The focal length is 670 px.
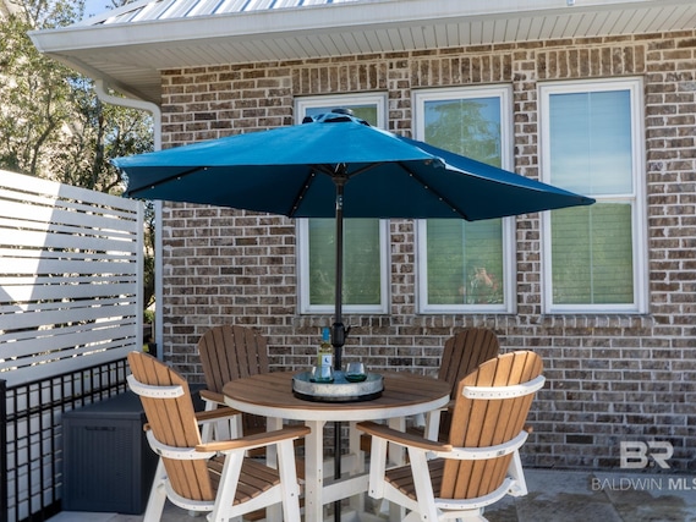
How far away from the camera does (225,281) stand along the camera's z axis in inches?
202

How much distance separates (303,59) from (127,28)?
4.09ft

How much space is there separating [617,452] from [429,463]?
2120 millimetres

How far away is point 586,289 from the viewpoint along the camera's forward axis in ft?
15.6

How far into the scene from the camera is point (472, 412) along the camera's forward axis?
8.64 feet

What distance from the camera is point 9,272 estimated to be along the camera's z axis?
3716 millimetres

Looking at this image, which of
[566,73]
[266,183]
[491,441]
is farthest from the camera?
[566,73]

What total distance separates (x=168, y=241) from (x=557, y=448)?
128 inches

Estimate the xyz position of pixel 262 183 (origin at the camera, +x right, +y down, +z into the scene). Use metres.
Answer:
(-0.48, -0.43, 3.75)

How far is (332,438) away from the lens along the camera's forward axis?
4958mm

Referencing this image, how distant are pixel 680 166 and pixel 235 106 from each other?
3214 millimetres

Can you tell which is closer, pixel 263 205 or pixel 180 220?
pixel 263 205

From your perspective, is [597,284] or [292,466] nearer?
[292,466]

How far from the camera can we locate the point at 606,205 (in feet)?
15.6

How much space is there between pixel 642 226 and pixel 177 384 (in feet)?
11.2

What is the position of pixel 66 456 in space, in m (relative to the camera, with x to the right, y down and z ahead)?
(-1.66, 1.16, 3.98)

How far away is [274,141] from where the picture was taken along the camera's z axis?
9.32 feet

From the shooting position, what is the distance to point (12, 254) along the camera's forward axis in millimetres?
3761

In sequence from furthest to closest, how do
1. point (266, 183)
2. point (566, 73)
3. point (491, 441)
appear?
point (566, 73) > point (266, 183) > point (491, 441)

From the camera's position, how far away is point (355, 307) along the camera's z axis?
16.5 feet

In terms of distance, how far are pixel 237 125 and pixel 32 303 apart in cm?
203

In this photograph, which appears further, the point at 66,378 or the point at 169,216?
the point at 169,216

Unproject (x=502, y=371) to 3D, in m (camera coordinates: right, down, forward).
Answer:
(0.60, 0.43, 2.64)
